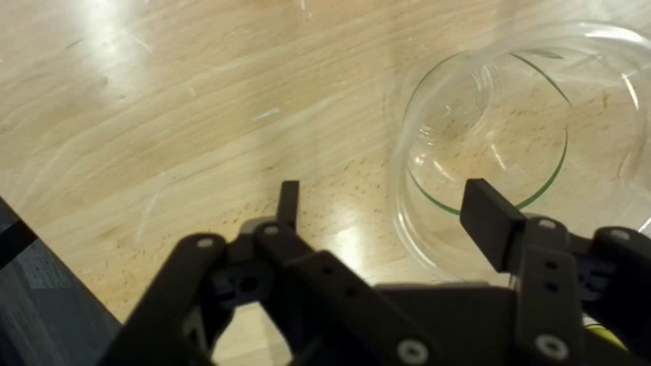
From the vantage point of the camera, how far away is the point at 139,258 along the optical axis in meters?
0.279

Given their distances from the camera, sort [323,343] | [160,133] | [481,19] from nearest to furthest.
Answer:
1. [323,343]
2. [481,19]
3. [160,133]

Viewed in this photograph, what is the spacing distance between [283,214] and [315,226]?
0.428ft

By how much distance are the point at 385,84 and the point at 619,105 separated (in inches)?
5.32

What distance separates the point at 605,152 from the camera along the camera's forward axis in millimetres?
227

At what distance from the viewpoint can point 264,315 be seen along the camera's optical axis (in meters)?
0.292

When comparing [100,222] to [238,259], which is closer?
[238,259]

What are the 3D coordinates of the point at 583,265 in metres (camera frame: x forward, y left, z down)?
(0.114, -0.079, 0.025)

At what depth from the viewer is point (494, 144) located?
0.229 meters

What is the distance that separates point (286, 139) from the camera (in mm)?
236

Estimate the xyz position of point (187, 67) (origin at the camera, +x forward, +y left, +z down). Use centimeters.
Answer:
(22.4, 8.3, -7.0)

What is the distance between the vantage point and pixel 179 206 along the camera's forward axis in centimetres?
26.0

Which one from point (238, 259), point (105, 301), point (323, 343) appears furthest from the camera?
point (105, 301)

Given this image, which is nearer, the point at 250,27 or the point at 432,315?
the point at 432,315

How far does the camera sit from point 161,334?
0.077 metres

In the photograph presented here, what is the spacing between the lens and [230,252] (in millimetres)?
113

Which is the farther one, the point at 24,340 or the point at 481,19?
the point at 24,340

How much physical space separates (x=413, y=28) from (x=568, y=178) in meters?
0.136

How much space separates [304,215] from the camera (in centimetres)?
25.5

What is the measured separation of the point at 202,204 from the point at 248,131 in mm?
63

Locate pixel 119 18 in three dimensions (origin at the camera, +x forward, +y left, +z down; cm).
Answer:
(21.6, 11.9, -9.6)

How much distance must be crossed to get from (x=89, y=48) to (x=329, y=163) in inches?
6.29

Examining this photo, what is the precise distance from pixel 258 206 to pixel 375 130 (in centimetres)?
9.4
